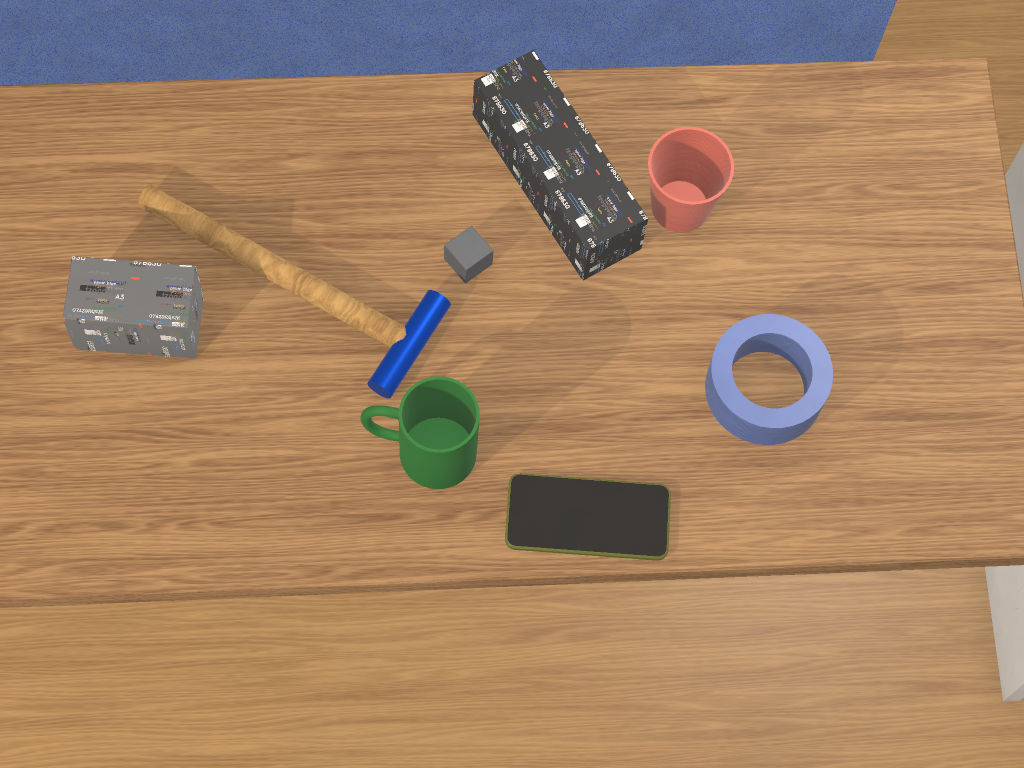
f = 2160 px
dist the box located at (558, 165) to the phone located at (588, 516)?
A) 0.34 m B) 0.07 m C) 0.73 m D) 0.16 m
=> A) 0.34 m
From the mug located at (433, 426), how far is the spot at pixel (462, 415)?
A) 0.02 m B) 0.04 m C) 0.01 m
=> B) 0.04 m
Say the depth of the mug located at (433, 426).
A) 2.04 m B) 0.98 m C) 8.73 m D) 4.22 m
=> A) 2.04 m
